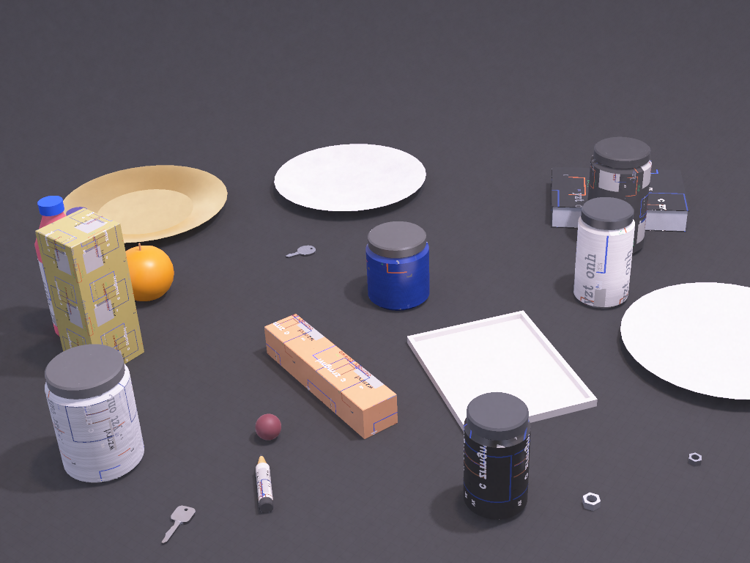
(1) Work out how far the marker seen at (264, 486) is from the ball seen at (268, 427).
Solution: Roughly 0.09 m in a straight line.
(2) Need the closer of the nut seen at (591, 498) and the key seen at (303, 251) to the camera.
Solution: The nut.
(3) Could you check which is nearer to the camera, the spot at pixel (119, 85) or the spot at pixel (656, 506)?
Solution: The spot at pixel (656, 506) sits closer.
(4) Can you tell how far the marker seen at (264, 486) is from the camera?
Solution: Its depth is about 1.12 m.
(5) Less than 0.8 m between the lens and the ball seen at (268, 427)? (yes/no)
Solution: no
